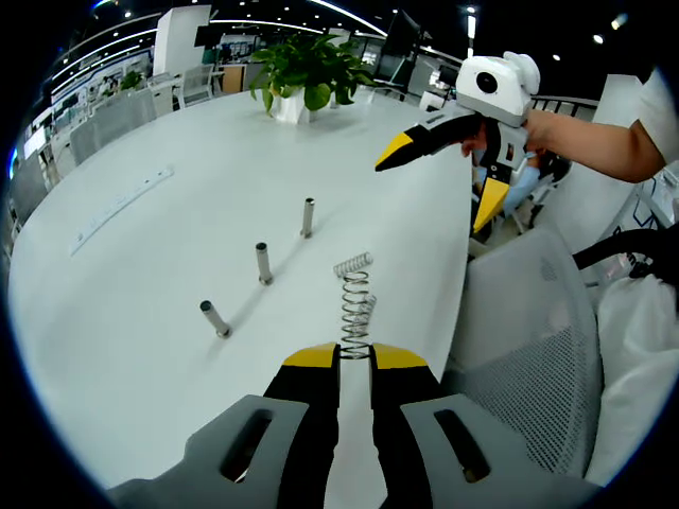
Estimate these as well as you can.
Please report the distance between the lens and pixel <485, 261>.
Around 31.3 centimetres.

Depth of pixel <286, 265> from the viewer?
26.5 centimetres from the camera.

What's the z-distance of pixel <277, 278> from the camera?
Its depth is about 25.0 centimetres.

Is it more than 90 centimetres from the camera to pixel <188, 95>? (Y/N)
Y.

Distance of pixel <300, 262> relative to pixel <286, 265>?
approx 1.8 centimetres

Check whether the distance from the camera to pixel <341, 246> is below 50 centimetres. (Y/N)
Y.

